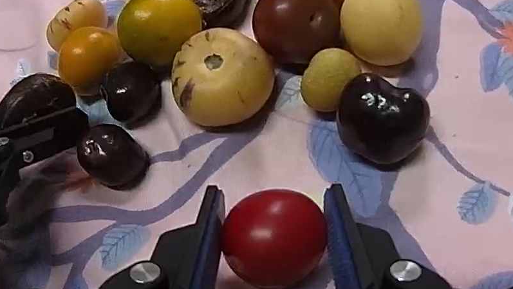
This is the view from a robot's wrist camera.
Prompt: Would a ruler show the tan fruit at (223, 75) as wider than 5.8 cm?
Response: no

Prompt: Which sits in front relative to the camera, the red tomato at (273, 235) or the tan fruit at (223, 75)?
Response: Weighing the red tomato at (273, 235) against the tan fruit at (223, 75) for camera distance, the nearer is the red tomato.

